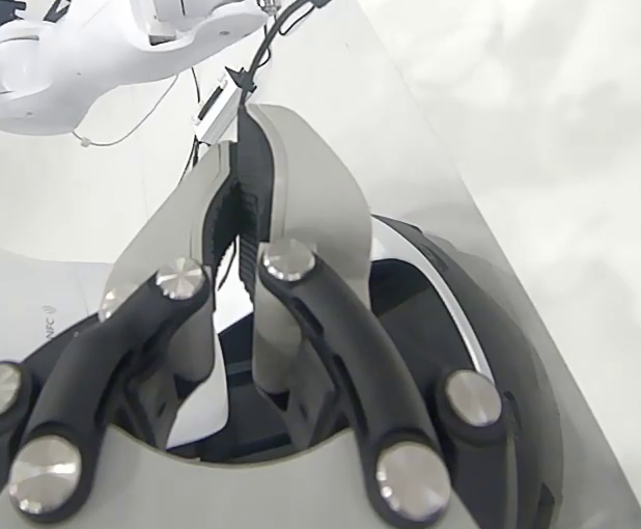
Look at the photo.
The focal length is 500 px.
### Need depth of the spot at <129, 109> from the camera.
approx. 1.999 m

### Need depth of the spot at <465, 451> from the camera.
approx. 0.077 m

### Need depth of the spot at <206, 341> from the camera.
approx. 0.092 m

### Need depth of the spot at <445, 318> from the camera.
approx. 0.839 m

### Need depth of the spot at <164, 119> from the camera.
approx. 1.812 m

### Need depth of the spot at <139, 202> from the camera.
approx. 1.844 m

